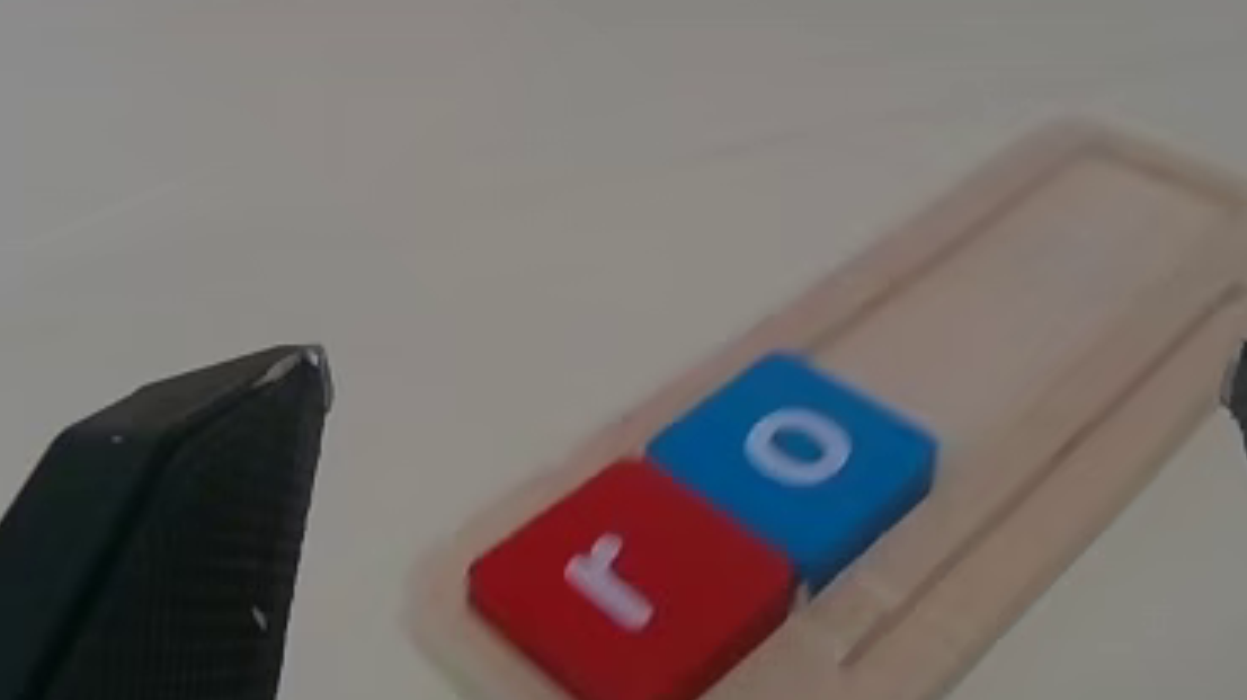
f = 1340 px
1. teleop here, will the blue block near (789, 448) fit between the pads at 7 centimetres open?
Yes.
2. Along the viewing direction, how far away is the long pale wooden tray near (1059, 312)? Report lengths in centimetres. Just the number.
24.0
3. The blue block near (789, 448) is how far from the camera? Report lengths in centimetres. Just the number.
20.3
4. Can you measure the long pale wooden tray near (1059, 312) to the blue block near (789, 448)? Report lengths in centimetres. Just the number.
6.6
